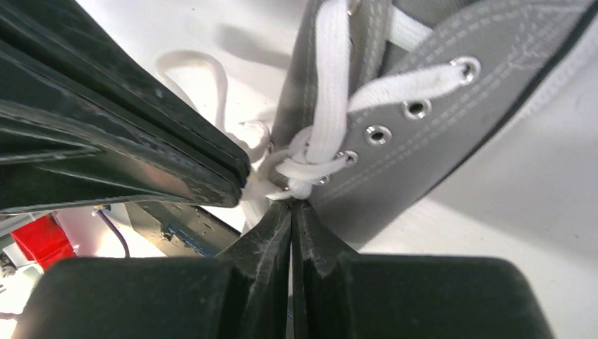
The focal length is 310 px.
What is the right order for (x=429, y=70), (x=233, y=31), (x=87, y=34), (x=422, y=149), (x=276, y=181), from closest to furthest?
1. (x=87, y=34)
2. (x=429, y=70)
3. (x=422, y=149)
4. (x=276, y=181)
5. (x=233, y=31)

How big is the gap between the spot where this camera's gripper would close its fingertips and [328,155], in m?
0.048

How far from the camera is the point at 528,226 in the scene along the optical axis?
0.135 meters

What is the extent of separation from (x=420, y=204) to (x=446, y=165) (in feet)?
0.179

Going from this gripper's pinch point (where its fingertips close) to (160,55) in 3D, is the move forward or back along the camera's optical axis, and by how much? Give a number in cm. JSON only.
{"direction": "forward", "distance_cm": 8.3}

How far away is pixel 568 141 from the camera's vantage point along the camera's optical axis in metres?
0.114

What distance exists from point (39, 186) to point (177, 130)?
5.2 centimetres

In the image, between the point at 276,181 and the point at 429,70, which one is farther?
the point at 276,181

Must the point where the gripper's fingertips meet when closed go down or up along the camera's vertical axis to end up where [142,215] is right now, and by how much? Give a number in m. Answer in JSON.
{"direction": "down", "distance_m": 0.043}

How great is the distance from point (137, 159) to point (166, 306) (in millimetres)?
49

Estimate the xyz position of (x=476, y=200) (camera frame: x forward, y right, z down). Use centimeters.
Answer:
(14.4, 8.6, 1.5)

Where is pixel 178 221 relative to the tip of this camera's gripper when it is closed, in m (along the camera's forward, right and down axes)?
(0.198, -0.132, 0.043)

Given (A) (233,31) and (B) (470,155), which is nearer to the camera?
(B) (470,155)

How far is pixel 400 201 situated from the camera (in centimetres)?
12.7

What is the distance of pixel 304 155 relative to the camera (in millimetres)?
117

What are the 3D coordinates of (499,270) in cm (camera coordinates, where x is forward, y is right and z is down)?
(3.3, 2.2, 1.1)

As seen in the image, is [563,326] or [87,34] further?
[563,326]

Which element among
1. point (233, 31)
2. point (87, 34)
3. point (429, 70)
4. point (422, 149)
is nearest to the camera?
point (87, 34)

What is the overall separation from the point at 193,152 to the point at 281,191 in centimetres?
6.3

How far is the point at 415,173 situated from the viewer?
0.115m

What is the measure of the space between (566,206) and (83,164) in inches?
6.89

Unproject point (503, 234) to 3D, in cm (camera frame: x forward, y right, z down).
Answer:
(14.3, 9.9, 3.2)

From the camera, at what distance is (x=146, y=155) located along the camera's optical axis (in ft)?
0.229

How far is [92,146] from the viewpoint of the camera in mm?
72

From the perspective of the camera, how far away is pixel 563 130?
113mm

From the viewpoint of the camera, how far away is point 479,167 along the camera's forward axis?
0.136m
